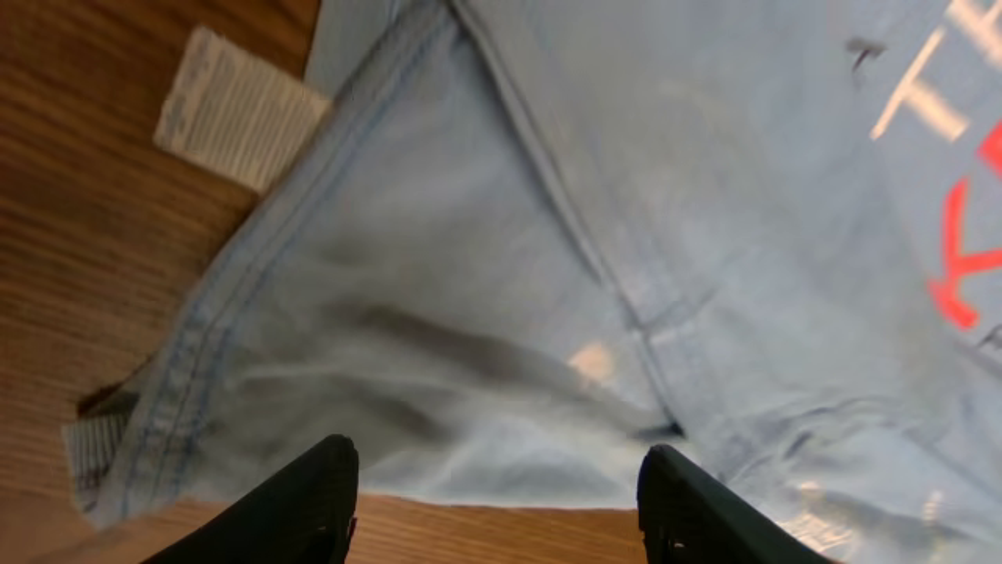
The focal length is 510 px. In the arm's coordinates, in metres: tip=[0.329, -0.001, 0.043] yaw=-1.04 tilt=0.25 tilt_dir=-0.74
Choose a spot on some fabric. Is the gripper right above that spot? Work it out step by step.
Fabric: pixel (572, 256)
Where the gripper would land: (455, 335)
Error right in the picture ≈ 0.033 m
Error up in the picture ≈ 0.021 m
Picture right, in the arm's axes = (cos(yaw), sin(yaw)) = (cos(-1.04), sin(-1.04)) = (0.506, -0.862)
Picture up, in the arm's axes = (-sin(yaw), cos(yaw)) = (0.862, 0.506)
Move = error right · picture right + error up · picture up = 0.033 · (0.506, -0.862) + 0.021 · (0.862, 0.506) = (0.035, -0.018) m
Target = tip + move = (0.329, -0.001) + (0.035, -0.018) = (0.364, -0.019) m
Length of the move = √(0.035² + (-0.018)²) = 0.039 m
Lined up (within 0.02 m)? 0.039 ≥ 0.02, so no
